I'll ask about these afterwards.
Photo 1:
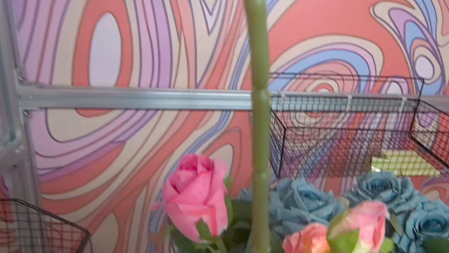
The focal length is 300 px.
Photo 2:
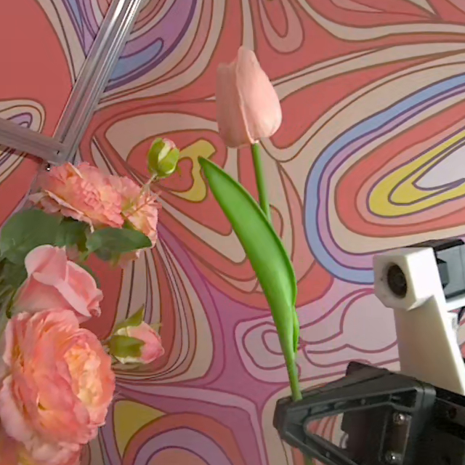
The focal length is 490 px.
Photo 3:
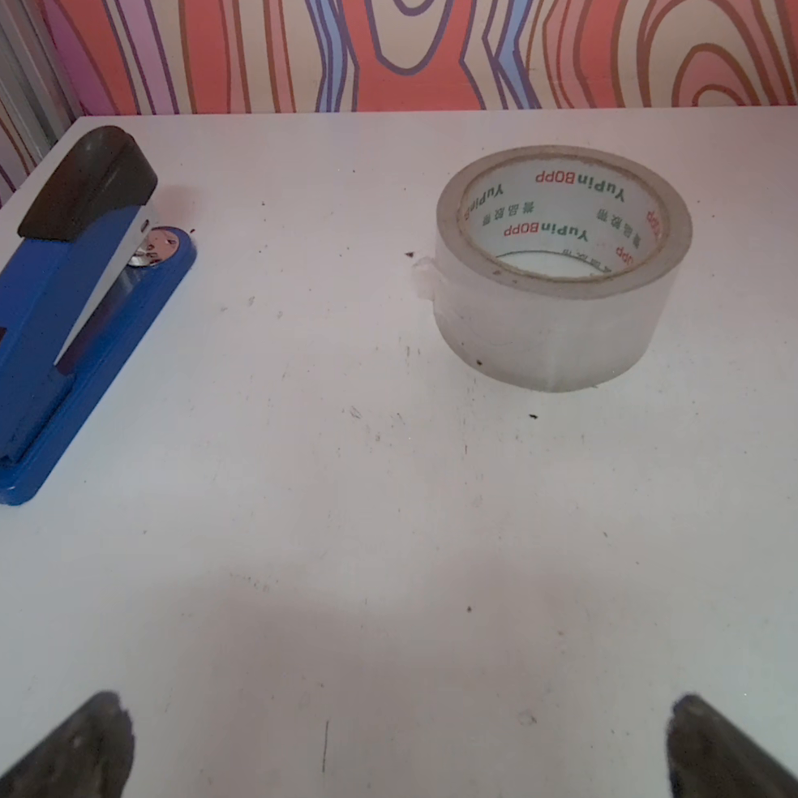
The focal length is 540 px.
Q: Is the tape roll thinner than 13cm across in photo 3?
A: Yes
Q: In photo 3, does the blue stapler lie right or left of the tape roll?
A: left
